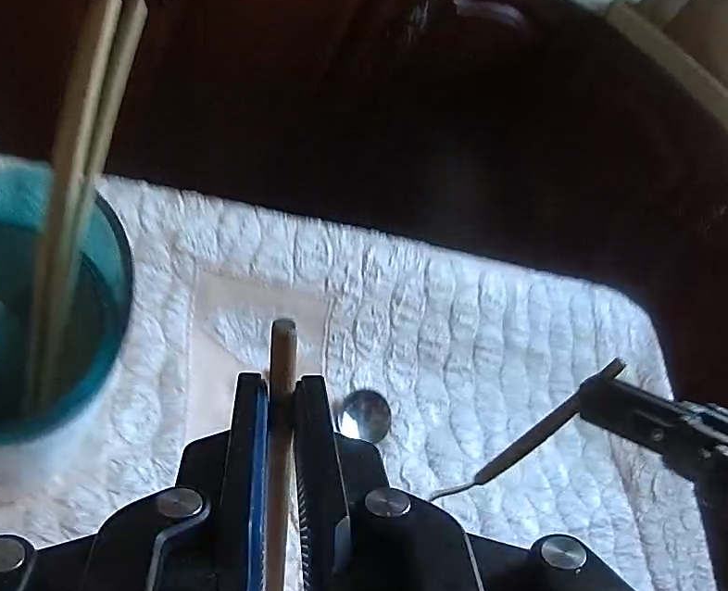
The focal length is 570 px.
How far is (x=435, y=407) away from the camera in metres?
0.432

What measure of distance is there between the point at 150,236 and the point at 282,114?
0.612 m

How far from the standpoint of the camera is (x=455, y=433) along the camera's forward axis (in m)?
0.426

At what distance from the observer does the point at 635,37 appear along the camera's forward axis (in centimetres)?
87.0

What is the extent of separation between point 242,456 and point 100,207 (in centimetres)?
16.7

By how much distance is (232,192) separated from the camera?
1.002 m

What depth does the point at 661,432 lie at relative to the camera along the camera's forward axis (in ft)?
0.629

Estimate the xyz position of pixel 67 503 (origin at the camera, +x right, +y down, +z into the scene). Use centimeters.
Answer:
(-15.3, 11.5, 26.0)

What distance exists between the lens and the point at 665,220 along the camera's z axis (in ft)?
2.817

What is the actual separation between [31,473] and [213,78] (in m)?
0.725

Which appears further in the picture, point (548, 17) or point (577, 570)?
point (548, 17)

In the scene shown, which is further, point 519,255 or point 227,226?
point 519,255

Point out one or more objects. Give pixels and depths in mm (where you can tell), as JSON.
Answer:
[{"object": "wooden chopstick", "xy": [282, 487]}, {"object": "metal spoon", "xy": [365, 415], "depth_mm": 379}]

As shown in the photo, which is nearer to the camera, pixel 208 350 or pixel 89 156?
pixel 89 156

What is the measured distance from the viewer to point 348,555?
0.257 ft

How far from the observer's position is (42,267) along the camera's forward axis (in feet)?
0.725

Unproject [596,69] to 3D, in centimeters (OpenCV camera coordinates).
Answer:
(45.4, -41.3, 95.7)

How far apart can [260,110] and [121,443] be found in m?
0.700
